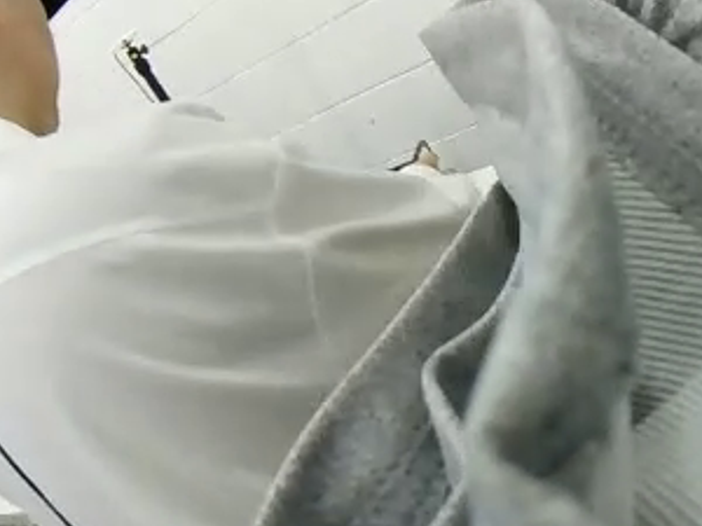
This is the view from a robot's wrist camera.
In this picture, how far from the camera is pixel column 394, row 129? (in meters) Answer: 2.02
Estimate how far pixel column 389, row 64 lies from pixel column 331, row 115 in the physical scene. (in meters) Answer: 0.22
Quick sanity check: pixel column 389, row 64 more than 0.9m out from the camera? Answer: Yes.
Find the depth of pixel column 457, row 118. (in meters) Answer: 1.93
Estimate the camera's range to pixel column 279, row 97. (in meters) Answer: 2.10
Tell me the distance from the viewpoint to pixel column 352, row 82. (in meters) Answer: 1.99
